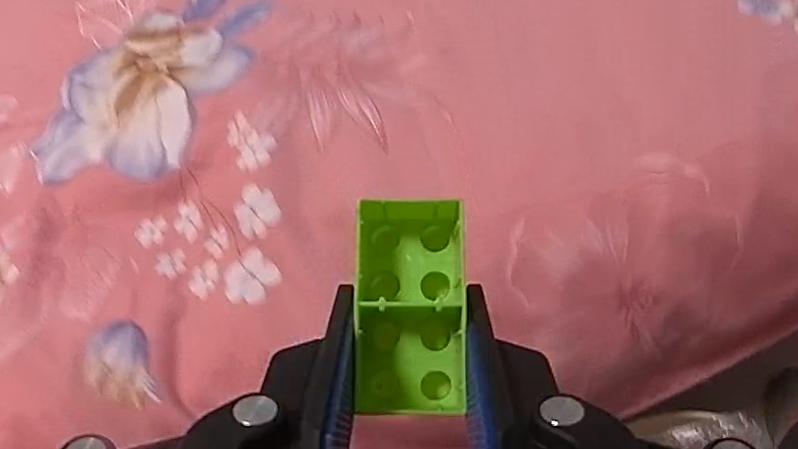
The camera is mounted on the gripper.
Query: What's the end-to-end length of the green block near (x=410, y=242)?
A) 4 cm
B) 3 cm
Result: A) 4 cm
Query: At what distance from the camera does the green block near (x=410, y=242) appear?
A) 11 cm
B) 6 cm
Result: A) 11 cm
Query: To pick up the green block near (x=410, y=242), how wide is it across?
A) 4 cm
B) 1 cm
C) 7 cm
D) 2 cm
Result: D) 2 cm
